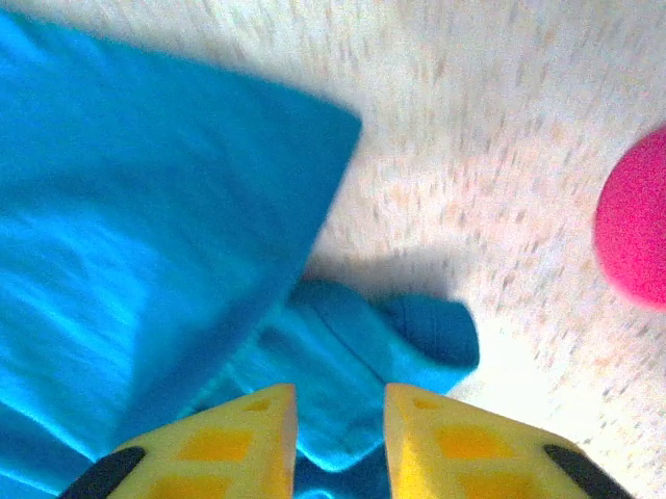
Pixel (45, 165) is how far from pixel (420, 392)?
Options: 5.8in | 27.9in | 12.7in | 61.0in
5.8in
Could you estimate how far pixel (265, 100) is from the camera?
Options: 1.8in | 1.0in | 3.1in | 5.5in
5.5in
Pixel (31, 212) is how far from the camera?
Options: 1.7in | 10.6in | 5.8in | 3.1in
5.8in
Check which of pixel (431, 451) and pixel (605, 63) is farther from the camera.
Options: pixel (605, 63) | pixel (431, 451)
pixel (605, 63)
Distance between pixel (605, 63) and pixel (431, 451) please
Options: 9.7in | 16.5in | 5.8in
5.8in
